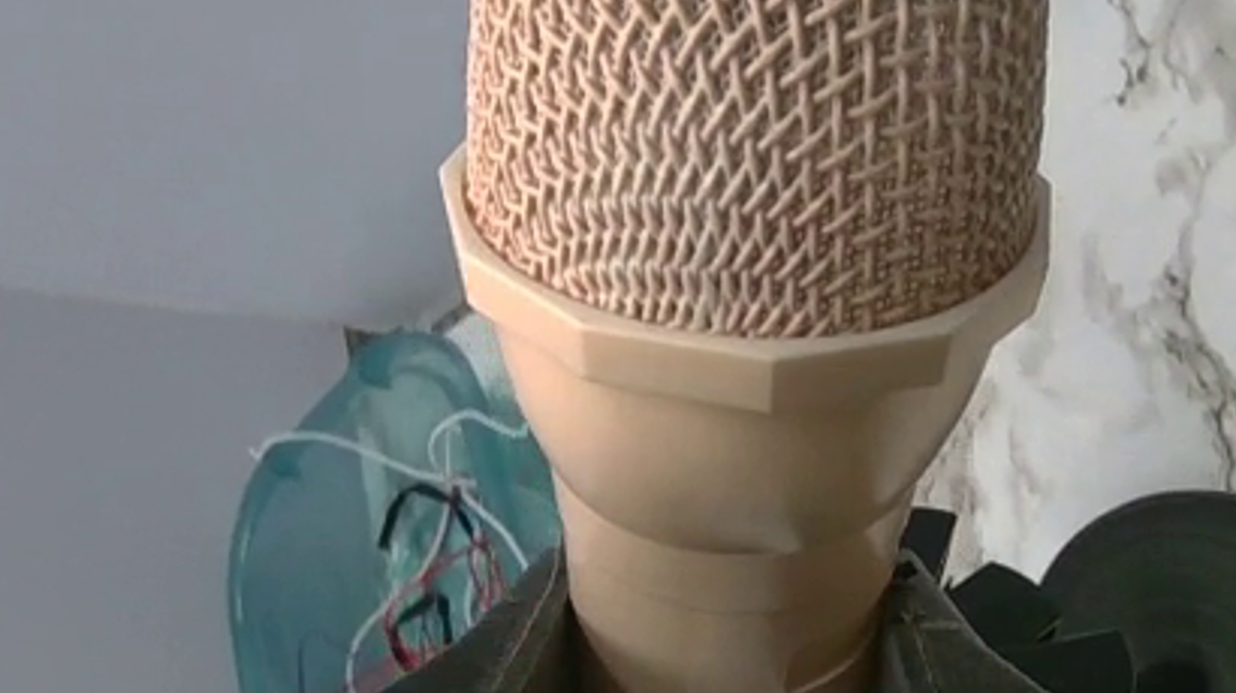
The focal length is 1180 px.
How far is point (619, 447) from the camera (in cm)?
8.6
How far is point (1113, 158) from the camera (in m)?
0.399
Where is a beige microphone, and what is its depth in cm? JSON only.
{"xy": [752, 200], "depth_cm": 7.5}
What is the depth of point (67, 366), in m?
0.616
